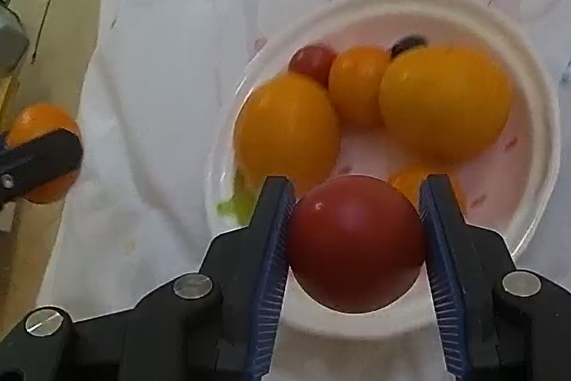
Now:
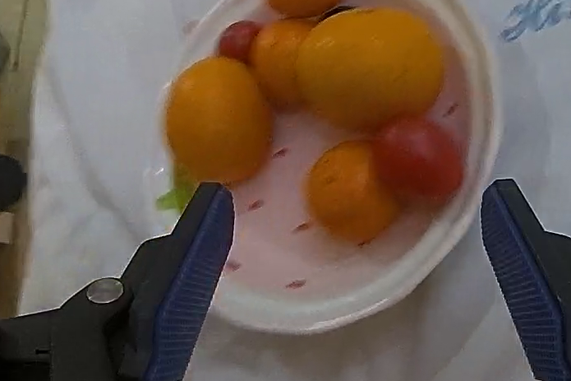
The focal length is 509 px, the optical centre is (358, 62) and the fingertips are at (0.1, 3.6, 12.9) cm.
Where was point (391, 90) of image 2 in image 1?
[464, 123]
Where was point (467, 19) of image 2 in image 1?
[531, 63]
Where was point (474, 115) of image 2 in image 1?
[534, 151]
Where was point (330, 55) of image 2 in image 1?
[411, 86]
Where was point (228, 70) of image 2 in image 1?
[306, 89]
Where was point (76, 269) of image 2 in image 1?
[121, 264]
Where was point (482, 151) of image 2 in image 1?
[541, 183]
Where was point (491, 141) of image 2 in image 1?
[549, 175]
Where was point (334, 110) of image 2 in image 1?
[410, 136]
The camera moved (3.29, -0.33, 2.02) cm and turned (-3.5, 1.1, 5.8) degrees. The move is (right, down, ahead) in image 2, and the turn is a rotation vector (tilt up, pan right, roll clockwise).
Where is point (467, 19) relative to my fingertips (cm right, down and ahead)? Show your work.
In image 1: (531, 63)
Lens distortion: too large to triangulate
Estimated depth ≈ 22.0 cm
Right of the camera = (x - centre x) · depth / focal length = (467 - 358) · 22.0 / 509 = 4.7 cm
Down from the camera = (y - centre y) · depth / focal length = (19 - 62) · 22.0 / 509 = -1.9 cm
From the fingertips = (right, down, depth) - fingertips = (4.7, -1.9, 22.0) - (0.1, 3.6, 12.9) = (4.6, -5.5, 9.1) cm
Between the fingers? no
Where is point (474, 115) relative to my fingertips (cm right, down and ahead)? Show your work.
In image 1: (534, 151)
Lens distortion: too large to triangulate
Estimated depth ≈ 20.7 cm
Right of the camera = (x - centre x) · depth / focal length = (474 - 358) · 20.7 / 509 = 4.7 cm
Down from the camera = (y - centre y) · depth / focal length = (115 - 62) · 20.7 / 509 = 2.2 cm
From the fingertips = (right, down, depth) - fingertips = (4.7, 2.2, 20.7) - (0.1, 3.6, 12.9) = (4.6, -1.4, 7.8) cm
Between the fingers? no
